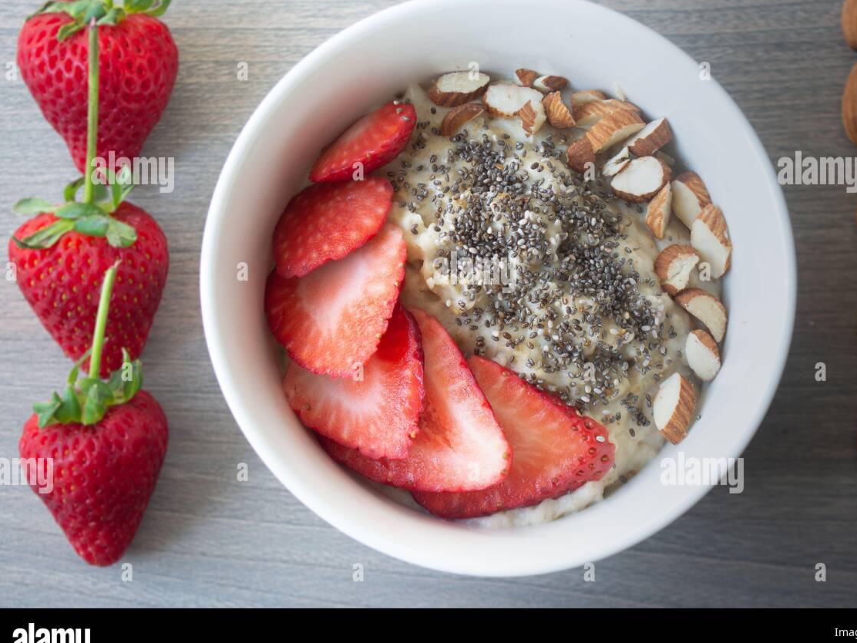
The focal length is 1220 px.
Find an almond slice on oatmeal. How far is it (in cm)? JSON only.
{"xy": [712, 239], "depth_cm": 29.2}
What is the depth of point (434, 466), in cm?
29.0
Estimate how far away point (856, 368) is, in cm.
32.7
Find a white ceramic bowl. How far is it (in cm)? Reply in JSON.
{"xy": [493, 49], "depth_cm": 29.1}
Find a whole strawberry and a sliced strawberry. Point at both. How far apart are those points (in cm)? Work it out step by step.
Whole strawberry: at (97, 452), depth ≈ 30.5 cm
Sliced strawberry: at (533, 444), depth ≈ 28.9 cm
Offset across the image ≈ 10.8 cm
Depth offset = 30.5 − 28.9 = 1.6 cm
Straight-line distance = √(offset across the image² + depth offset²) = √(10.8² + 1.6²) = 10.9 cm
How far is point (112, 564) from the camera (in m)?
0.33
